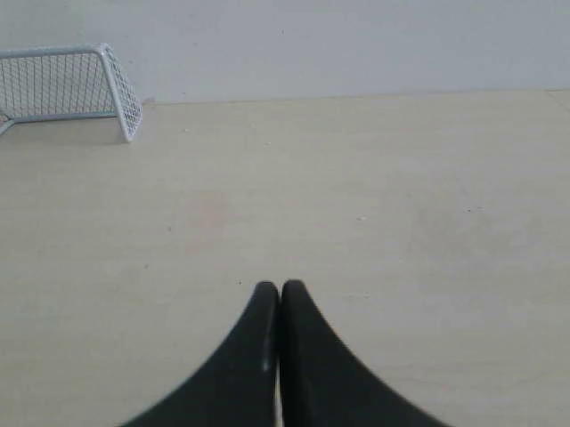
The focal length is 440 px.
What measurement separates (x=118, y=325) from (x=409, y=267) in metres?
0.233

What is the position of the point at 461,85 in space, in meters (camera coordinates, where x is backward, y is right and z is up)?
(-0.651, 0.262, 0.162)

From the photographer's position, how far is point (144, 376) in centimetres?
29.2

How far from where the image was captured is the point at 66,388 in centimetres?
28.8

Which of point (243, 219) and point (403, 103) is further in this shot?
point (403, 103)

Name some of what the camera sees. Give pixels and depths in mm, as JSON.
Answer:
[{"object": "goal", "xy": [62, 84], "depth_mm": 641}]

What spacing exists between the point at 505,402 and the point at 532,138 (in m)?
0.367

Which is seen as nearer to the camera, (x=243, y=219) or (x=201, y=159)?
(x=243, y=219)

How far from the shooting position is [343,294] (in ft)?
1.126

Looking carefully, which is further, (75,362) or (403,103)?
(403,103)

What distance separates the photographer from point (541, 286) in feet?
1.121

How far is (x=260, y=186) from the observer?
478 millimetres

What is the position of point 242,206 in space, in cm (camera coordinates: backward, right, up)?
(-44.8, -4.2, -1.1)

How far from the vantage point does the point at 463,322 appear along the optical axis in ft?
1.037

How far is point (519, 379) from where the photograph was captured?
10.89 inches

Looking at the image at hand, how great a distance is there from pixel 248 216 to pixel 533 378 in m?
0.264

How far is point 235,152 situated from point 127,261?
0.208 metres

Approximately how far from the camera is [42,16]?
2.036 feet
